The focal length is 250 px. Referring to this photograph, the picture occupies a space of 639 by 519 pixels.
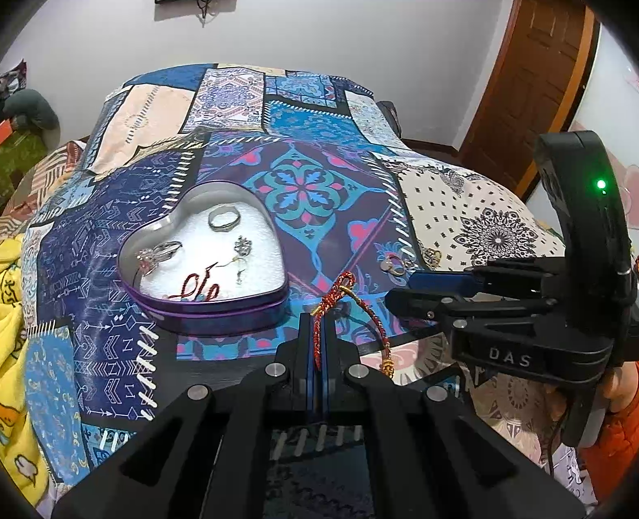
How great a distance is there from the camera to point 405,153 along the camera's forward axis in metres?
0.489

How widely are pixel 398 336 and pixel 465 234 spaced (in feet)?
0.549

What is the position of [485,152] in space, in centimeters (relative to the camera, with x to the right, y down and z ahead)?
(134.3, -86.7, 156.9)

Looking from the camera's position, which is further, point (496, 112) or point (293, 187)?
point (496, 112)

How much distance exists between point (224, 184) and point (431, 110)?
2.013 meters

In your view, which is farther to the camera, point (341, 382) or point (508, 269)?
point (508, 269)

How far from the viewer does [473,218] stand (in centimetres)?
26.4

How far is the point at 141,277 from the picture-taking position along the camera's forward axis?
0.115m

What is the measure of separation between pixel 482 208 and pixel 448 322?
231mm

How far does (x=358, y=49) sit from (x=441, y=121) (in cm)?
97.9

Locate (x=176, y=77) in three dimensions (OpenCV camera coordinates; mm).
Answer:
(-367, -467, 434)

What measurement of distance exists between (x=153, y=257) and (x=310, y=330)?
96mm

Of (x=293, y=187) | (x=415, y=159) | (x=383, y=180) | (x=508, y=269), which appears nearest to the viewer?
(x=508, y=269)

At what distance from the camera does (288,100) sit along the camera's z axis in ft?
1.708

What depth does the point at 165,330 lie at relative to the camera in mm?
120

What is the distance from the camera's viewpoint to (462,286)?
156 millimetres

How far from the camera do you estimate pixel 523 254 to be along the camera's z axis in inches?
8.00

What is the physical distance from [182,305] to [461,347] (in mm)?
132

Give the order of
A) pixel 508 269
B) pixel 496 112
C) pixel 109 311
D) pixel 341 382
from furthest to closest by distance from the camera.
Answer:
pixel 496 112 → pixel 508 269 → pixel 109 311 → pixel 341 382

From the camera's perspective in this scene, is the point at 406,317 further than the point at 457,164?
No

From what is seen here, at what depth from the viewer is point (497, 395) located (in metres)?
0.123

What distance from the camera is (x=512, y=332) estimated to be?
0.297 feet

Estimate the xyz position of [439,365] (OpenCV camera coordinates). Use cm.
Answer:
(7.8, 6.9, 13.9)
